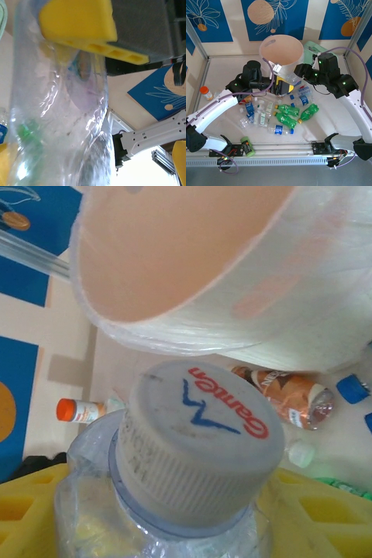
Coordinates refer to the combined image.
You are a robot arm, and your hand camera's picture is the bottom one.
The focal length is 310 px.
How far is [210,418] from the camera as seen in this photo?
0.07m

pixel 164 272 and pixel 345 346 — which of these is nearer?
pixel 345 346

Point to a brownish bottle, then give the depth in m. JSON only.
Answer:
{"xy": [287, 391], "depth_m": 0.378}

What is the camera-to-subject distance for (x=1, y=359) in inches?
27.70

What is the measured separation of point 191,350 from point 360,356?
0.22m

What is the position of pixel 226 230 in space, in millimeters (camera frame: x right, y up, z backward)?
(51, 180, -392)

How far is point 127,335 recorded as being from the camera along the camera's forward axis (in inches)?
9.18

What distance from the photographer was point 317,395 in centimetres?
35.8

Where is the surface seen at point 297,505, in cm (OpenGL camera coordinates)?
(2.5, -3.0, -7.0)

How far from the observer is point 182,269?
1.293 ft

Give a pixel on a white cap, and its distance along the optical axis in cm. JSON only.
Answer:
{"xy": [197, 434], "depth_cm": 6.1}

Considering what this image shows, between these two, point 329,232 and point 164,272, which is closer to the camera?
point 329,232

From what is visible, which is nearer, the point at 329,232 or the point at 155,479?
the point at 155,479

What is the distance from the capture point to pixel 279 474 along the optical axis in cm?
8.6

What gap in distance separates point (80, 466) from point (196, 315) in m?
0.14

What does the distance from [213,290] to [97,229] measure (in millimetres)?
212

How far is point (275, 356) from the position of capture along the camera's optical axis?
0.30 metres

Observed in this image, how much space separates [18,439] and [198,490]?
2.569ft

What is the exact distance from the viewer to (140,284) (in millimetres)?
368
